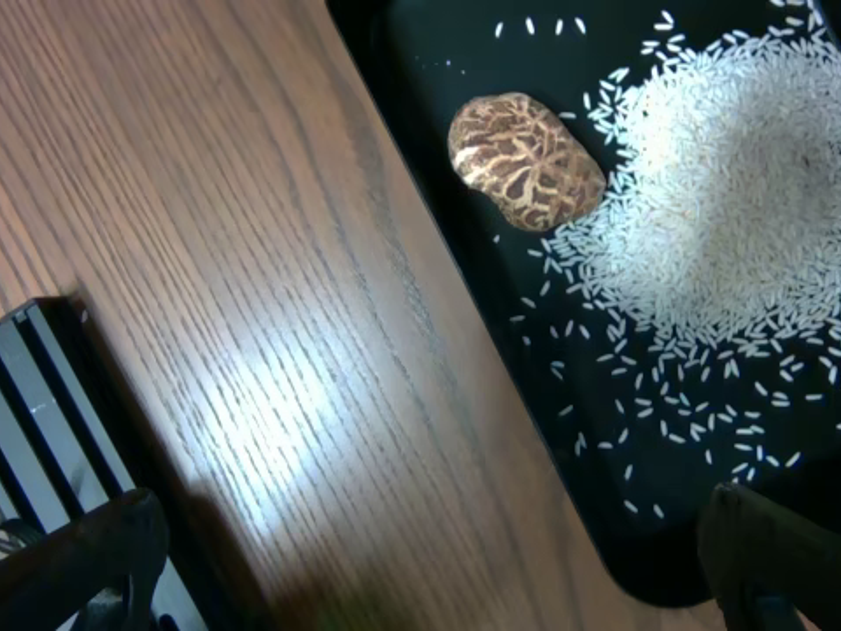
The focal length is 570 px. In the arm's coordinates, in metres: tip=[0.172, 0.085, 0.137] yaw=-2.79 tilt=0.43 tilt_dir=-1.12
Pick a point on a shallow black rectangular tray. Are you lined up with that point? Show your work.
Shallow black rectangular tray: pixel (431, 58)
Spot straight below the gripper: (446, 382)
Gap right in the picture ≈ -0.008 m
Gap up in the picture ≈ 0.136 m
Picture right, in the arm's axes = (cos(yaw), sin(yaw)) = (cos(-2.79), sin(-2.79)) = (-0.939, -0.344)
Picture up, in the arm's axes = (-sin(yaw), cos(yaw)) = (0.344, -0.939)
Move = gap right · picture right + gap up · picture up = -0.008 · (-0.939, -0.344) + 0.136 · (0.344, -0.939) = (0.054, -0.125) m
New position = tip + move = (0.172, 0.085) + (0.054, -0.125) = (0.226, -0.040) m
Distance to move = √(0.054² + (-0.125)²) = 0.136 m
Lined up (within 0.02 m)? 0.136 ≥ 0.02, so no
